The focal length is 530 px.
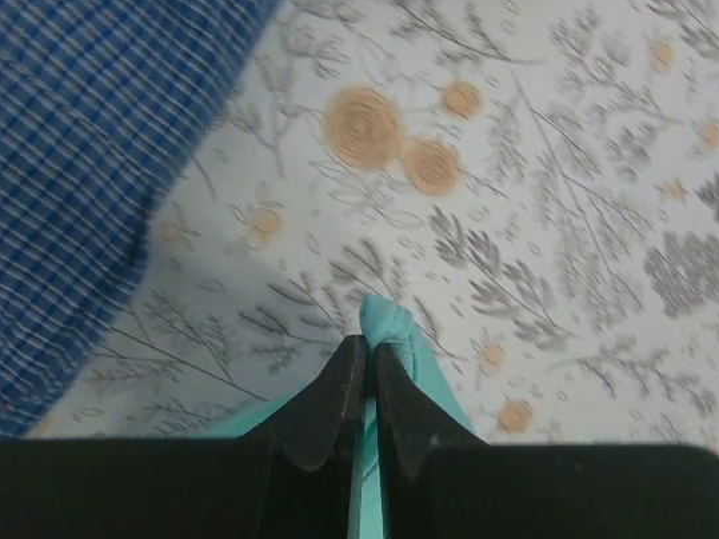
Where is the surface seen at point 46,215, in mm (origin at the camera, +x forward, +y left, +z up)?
(194, 115, 20)

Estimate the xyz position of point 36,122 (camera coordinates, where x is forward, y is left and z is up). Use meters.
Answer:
(0.188, 0.114, 0.052)

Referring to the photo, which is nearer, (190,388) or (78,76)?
(78,76)

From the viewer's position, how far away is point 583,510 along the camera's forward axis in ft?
0.096

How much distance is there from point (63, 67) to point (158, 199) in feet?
0.179

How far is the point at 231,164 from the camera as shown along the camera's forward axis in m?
0.243

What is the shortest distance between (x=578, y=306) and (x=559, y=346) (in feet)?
0.083

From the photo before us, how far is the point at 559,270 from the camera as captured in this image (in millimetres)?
288

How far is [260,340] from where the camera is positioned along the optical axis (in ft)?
0.814

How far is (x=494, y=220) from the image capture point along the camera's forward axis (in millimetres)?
277

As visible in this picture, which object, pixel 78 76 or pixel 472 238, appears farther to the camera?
pixel 472 238

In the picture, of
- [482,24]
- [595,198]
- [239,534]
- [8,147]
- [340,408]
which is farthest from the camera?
[595,198]

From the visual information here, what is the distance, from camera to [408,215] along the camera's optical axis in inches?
10.43

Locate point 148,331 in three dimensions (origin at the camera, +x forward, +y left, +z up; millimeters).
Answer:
(235, 94, -28)

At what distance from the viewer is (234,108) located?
0.243 m

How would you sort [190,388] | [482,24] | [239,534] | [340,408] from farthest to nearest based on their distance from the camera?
[482,24]
[190,388]
[340,408]
[239,534]

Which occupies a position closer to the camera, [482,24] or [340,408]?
[340,408]

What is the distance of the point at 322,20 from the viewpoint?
25.1cm

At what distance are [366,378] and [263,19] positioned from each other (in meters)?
0.164

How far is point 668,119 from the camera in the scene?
30.4 cm

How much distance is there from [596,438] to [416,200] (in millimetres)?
176

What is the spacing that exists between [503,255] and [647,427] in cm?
14.5

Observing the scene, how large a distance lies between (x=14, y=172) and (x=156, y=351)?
3.60 inches
